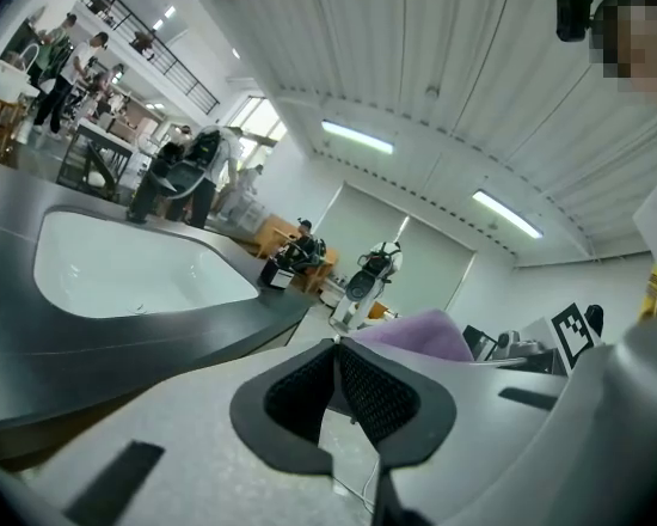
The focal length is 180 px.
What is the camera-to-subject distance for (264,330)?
328 mm

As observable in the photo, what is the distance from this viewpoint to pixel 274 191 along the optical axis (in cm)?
439.9

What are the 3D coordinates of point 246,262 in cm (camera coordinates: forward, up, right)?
(60.2, 0.0, -28.5)

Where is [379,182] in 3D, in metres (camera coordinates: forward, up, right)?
(3.948, 1.908, 1.205)

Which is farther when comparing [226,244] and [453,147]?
[453,147]

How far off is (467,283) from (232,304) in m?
4.521

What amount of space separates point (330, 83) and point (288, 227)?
9.410 feet

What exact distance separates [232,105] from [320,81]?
21.612 ft

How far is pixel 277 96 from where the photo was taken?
7.832 ft

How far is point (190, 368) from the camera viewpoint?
159 millimetres

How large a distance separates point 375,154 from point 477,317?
162.84 inches

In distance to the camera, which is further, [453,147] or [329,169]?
[329,169]

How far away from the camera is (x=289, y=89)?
7.625ft

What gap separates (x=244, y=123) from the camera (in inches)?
212.82

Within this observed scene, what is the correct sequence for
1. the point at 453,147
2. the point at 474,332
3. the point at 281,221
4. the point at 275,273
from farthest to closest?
1. the point at 281,221
2. the point at 474,332
3. the point at 453,147
4. the point at 275,273

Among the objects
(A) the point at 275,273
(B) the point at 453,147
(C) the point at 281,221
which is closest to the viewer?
(A) the point at 275,273

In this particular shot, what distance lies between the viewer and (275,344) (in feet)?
1.555

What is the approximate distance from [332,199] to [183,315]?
4276 mm

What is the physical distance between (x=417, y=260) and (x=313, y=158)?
3.642 metres

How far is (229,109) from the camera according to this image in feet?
18.058

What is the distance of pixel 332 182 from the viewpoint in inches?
164.97

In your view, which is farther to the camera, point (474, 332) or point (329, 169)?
point (329, 169)

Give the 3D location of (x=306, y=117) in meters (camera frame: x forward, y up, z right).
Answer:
(3.004, 2.926, -0.465)
